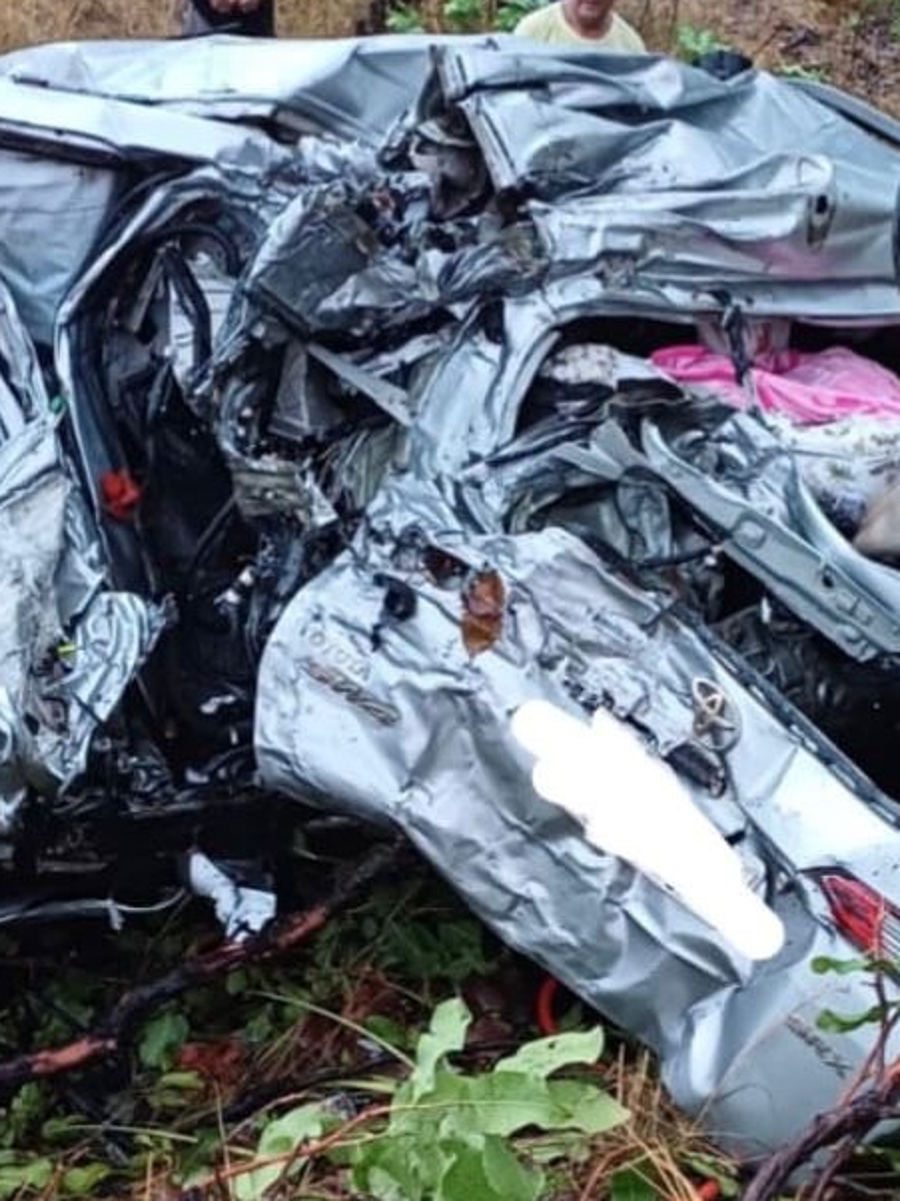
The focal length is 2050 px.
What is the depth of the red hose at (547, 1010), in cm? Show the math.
Opposite edges: (547, 977), (545, 1036)
Physical span ≈ 9.7 cm
Apparent span = √((547 - 545)² + (1036 - 977)²) = 59 px
Depth = focal length × physical span / apparent span = 2050 × 9.7 / 59 = 337.0 cm
